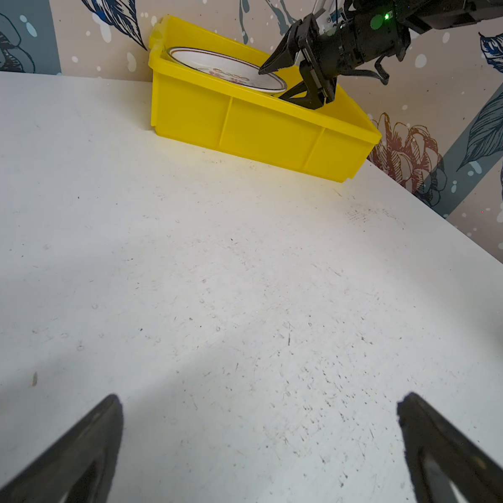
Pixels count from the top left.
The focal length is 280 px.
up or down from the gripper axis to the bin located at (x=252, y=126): Up
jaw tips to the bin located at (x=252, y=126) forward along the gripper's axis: 38.8 centimetres
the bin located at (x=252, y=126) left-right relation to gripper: Left
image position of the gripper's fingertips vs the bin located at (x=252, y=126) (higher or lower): Lower
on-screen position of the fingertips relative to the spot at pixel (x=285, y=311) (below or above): Below
